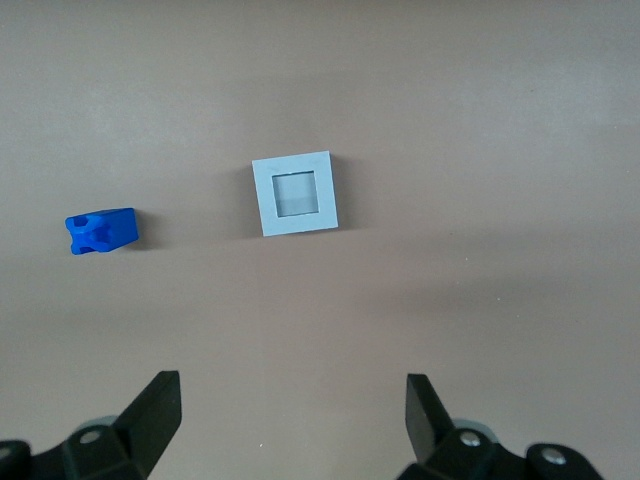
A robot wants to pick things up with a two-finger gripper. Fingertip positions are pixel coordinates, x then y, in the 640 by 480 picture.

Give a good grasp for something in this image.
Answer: [[89, 205], [98, 257]]

